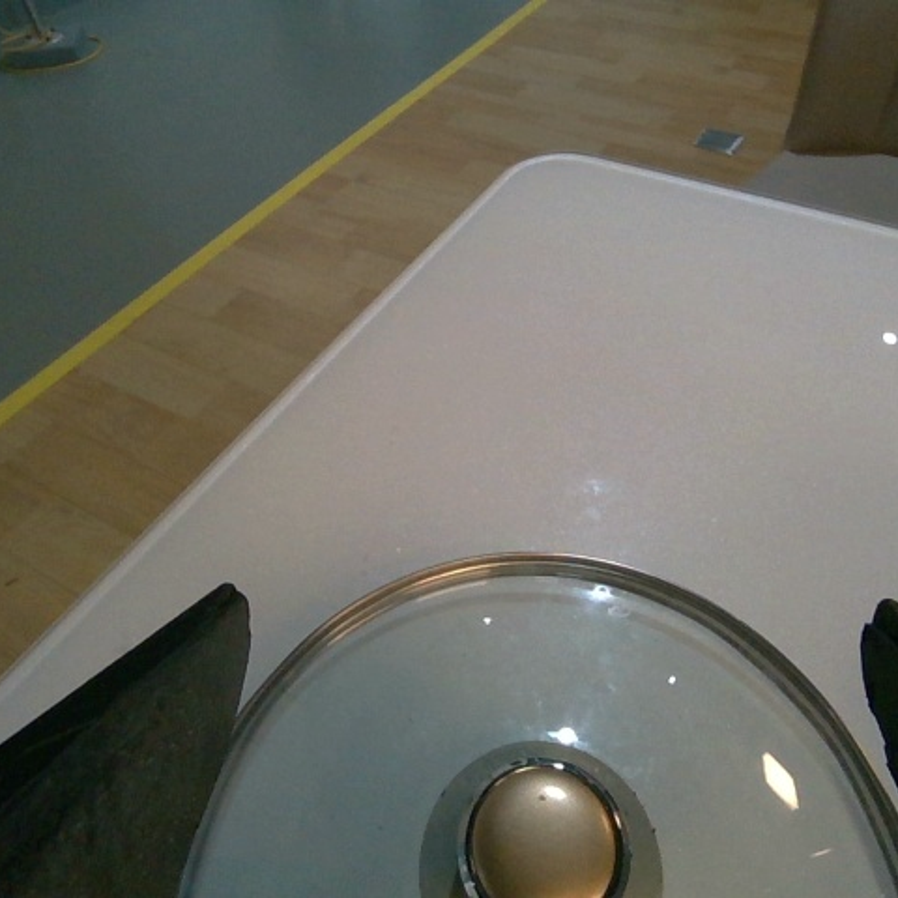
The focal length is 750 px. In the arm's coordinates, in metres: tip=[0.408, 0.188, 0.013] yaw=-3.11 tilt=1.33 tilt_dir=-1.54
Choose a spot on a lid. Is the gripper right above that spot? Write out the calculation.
Lid: at (509, 724)
Spot straight below the gripper: (522, 884)
Offset right in the picture ≈ 0.000 m
Offset up in the picture ≈ 0.074 m
Picture right, in the arm's axes = (cos(yaw), sin(yaw)) = (cos(-3.11), sin(-3.11)) = (-1.000, -0.032)
Picture up, in the arm's axes = (-sin(yaw), cos(yaw)) = (0.032, -1.000)
Move = offset right * picture right + offset up * picture up = 0.000 * (-1.000, -0.032) + 0.074 * (0.032, -1.000) = (0.002, -0.074) m
Goal = tip + move = (0.408, 0.188) + (0.002, -0.074) = (0.410, 0.114) m
Length of the move = sqrt(0.002^2 + (-0.074)^2) = 0.074 m
Lined up (within 0.02 m)? 0.074 >= 0.02, so no
